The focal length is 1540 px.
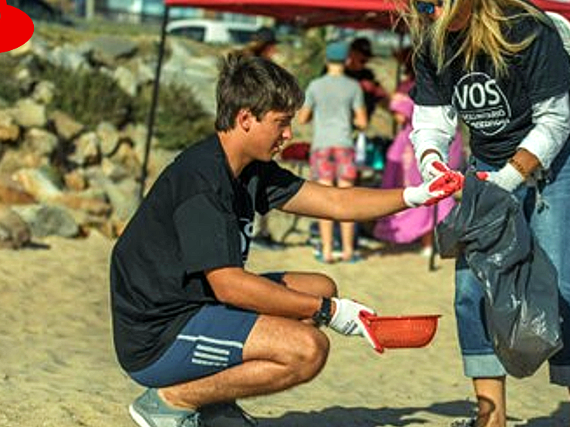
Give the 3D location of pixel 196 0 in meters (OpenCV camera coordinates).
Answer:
(-0.65, -1.56, 11.26)

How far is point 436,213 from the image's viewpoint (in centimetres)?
1122

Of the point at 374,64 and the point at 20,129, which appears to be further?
the point at 374,64

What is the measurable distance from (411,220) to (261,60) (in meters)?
7.35

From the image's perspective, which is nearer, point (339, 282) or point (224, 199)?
point (224, 199)

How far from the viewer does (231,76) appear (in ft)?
15.5

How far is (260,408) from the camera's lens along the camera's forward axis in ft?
19.6

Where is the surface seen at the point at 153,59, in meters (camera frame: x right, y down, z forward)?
(-1.61, -1.88, 18.88)

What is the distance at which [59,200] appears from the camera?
13.0 m

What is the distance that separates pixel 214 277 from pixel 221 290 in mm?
46

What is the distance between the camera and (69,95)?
16.0 metres

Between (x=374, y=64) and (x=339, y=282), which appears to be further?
(x=374, y=64)

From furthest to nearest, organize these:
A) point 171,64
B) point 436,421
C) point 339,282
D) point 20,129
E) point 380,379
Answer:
point 171,64 → point 20,129 → point 339,282 → point 380,379 → point 436,421

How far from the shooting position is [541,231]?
5047mm

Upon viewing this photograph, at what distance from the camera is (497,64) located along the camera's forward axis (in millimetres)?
4833

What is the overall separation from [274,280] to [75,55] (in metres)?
13.0

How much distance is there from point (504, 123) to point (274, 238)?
7549 mm

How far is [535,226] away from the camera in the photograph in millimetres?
5067

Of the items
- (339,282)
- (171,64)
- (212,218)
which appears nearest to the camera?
(212,218)

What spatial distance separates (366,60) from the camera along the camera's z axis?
1213 cm

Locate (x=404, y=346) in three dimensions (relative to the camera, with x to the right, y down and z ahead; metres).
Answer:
(0.36, 0.40, 4.61)

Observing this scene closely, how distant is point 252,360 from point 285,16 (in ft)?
27.6

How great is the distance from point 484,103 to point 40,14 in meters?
26.6
